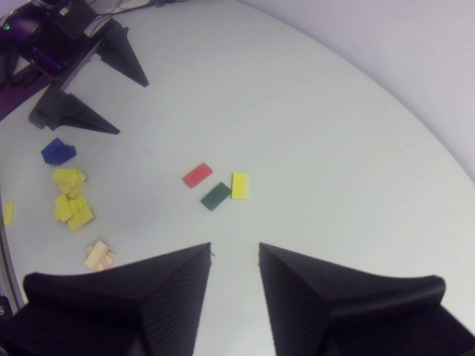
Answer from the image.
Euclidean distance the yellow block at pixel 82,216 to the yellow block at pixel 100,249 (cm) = 6.1
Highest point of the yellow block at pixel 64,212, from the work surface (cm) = 2.8
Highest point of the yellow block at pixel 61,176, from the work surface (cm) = 4.0
